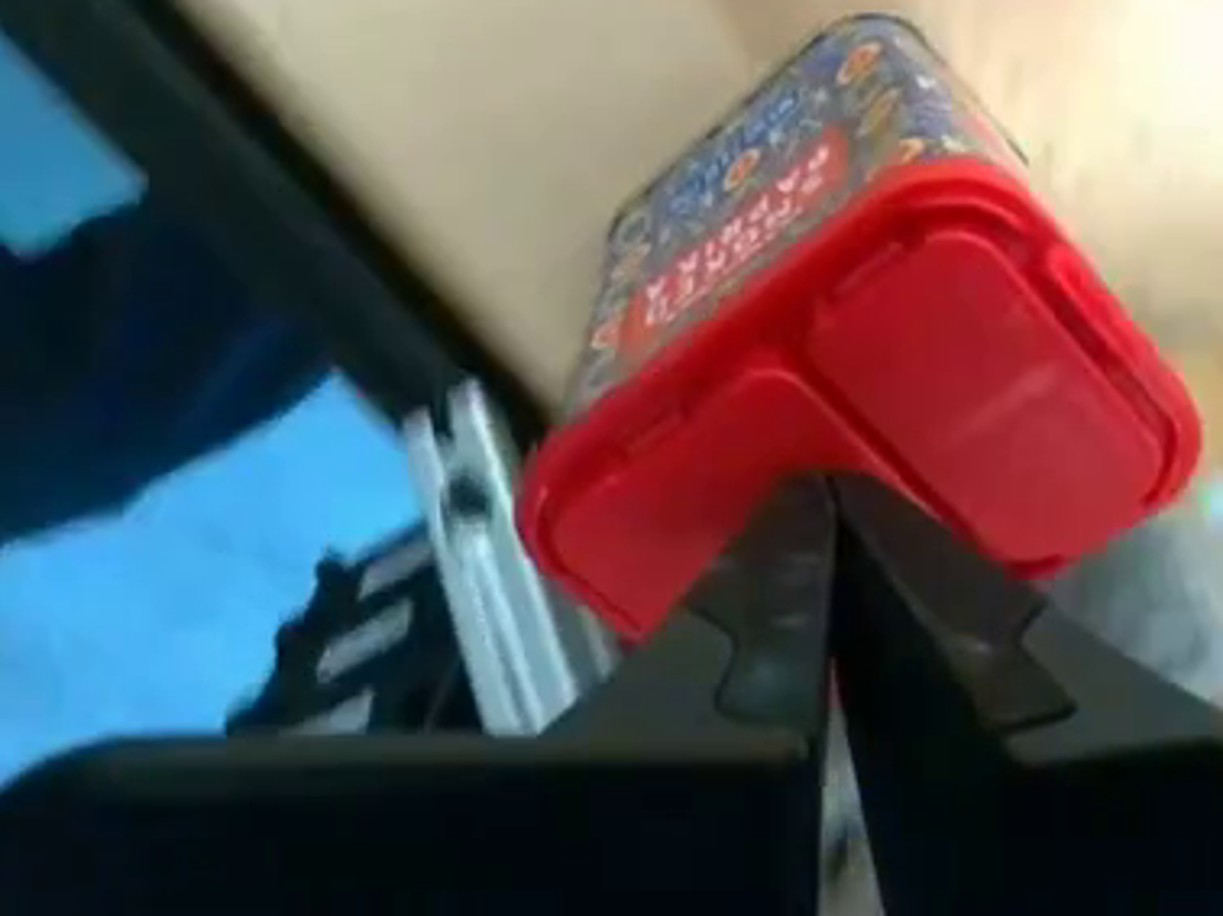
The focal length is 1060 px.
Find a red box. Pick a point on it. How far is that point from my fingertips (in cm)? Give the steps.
Where the fingertips would meet: at (844, 521), depth ≈ 10.9 cm
Red box: at (826, 318), depth ≈ 9.5 cm
Ahead = object depth - fingertip depth = 9.5 - 10.9 = -1.4 cm
Right of the fingertips ≈ -0.3 cm
Down from the fingertips ≈ -2.0 cm
Total distance = √(ahead² + right² + down²) = √((-1.4)² + (-0.3)² + (-2.0)²) = 2.5 cm
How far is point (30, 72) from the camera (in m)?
0.18
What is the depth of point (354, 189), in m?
0.18
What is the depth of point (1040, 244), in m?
0.09
